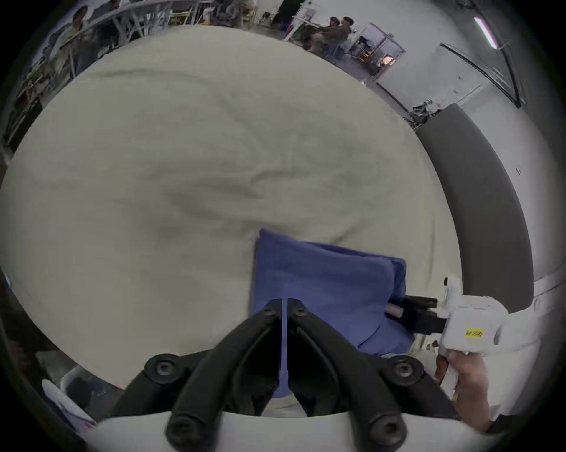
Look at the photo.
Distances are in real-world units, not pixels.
1. How far is pixel (399,235) to pixel (289,231)?
26.7 cm
2. Pixel (421,288) and pixel (394,118): how much farther off is the second one?
42.7 cm.
3. how far is it pixel (326,183) to pixel (394,118)
Roughly 96.7 cm.
4. What distance separates pixel (326,183) from the camera?
Roughly 26.1 cm.
5. Estimate the depth separation of pixel (399,235) relative to pixel (156,134).
It's 14.1 cm farther away.
6. Farther one, pixel (225,232) or pixel (289,231)?
It's pixel (289,231).
